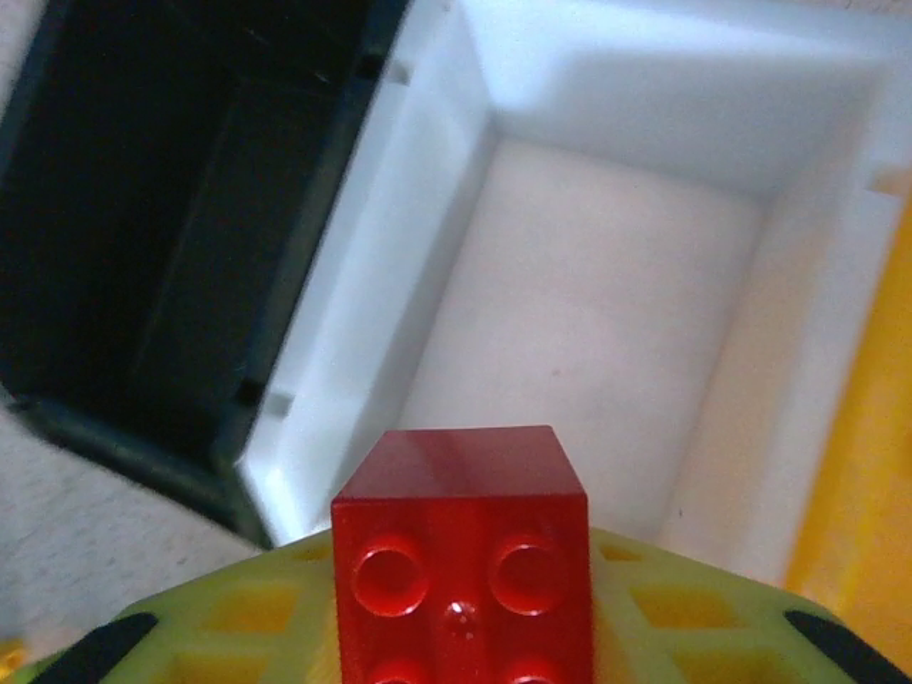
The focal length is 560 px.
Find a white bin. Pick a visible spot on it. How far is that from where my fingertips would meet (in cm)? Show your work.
Where the fingertips would meet: at (466, 554), depth ≈ 9.3 cm
White bin: at (609, 231), depth ≈ 20.0 cm
Ahead = object depth - fingertip depth = 20.0 - 9.3 = 10.7 cm
Right of the fingertips ≈ 5.3 cm
Down from the fingertips ≈ -7.6 cm
Distance = sqrt(ahead^2 + right^2 + down^2) = sqrt(10.7^2 + 5.3^2 + (-7.6)^2) = 14.2 cm
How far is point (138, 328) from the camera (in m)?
0.233
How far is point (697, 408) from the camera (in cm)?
18.6
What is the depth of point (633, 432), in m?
0.191
